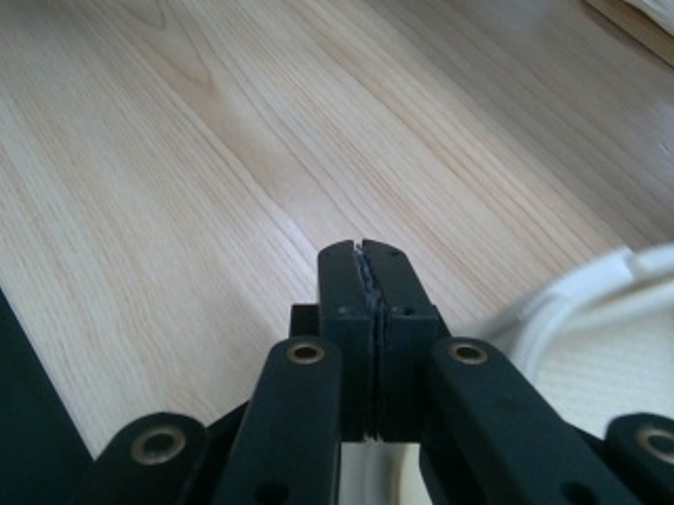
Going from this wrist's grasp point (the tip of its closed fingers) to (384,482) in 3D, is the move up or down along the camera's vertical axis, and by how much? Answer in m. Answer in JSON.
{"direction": "down", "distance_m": 0.052}

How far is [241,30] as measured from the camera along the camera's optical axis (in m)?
0.202

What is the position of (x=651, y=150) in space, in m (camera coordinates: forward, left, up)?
(0.207, -0.139, 0.045)

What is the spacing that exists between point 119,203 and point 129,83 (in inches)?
2.22

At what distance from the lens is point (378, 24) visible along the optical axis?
21.6 centimetres

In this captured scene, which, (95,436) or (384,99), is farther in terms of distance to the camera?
(384,99)

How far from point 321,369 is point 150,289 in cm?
9.9

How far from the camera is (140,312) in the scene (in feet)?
0.472

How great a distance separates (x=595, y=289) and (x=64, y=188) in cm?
19.1

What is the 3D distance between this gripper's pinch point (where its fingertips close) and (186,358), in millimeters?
64

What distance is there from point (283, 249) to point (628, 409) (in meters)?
0.126

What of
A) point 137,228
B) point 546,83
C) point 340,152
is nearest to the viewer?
point 137,228

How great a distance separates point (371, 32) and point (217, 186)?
109 millimetres

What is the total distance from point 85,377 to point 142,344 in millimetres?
18

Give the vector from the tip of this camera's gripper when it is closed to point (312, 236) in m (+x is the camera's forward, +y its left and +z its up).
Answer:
(0.051, 0.013, 0.012)

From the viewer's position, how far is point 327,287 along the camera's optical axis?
0.288 ft

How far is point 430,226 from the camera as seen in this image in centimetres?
17.3

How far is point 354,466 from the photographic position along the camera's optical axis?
11.5cm

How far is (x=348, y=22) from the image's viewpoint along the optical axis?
0.214 meters

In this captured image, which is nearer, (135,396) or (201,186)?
(135,396)

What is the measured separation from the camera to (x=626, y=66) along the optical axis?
22.9 cm

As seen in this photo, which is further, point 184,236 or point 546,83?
point 546,83

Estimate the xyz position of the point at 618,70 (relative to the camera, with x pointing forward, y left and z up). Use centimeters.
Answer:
(22.7, -13.7, 8.9)

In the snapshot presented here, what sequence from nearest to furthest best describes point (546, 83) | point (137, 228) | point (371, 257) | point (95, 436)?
point (371, 257) < point (95, 436) < point (137, 228) < point (546, 83)

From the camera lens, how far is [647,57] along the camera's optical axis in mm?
234

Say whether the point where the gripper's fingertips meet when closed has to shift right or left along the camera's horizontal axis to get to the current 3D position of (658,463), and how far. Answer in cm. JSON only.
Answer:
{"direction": "right", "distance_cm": 3.2}

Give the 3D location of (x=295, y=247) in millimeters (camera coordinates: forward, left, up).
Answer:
(161, 15, 2)
